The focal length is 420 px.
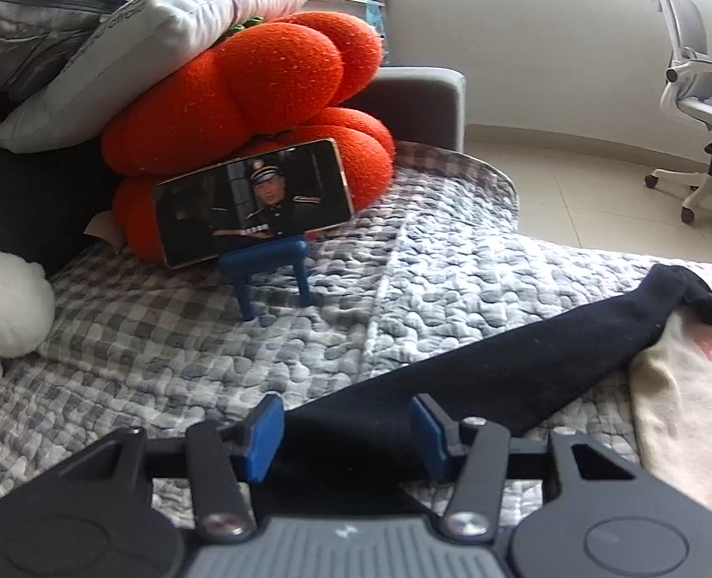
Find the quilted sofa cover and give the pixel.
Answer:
(185, 348)

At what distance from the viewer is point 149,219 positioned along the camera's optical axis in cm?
39.5

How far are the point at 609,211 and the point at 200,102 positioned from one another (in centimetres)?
147.1

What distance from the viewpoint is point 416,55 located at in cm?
182.7

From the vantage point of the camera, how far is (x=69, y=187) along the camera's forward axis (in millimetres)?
447

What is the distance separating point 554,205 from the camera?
1374 mm

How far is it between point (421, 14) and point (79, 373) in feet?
6.784

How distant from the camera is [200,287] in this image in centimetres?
36.5

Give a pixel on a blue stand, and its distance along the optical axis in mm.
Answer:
(265, 258), 321 mm

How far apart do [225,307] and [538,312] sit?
0.849 ft

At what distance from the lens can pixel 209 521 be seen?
5.8 cm

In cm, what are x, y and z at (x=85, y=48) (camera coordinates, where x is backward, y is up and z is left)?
(-30.2, 24.9, 27.1)

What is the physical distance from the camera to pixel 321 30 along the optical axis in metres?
0.388

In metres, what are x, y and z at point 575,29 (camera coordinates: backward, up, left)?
(-1.514, 1.268, -1.066)

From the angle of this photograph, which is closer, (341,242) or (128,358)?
(128,358)

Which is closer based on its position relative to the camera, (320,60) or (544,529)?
(544,529)

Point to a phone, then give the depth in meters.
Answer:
(250,201), 0.329 meters

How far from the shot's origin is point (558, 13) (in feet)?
4.899

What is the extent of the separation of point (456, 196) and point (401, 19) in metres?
1.686

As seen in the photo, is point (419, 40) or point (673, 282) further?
point (419, 40)
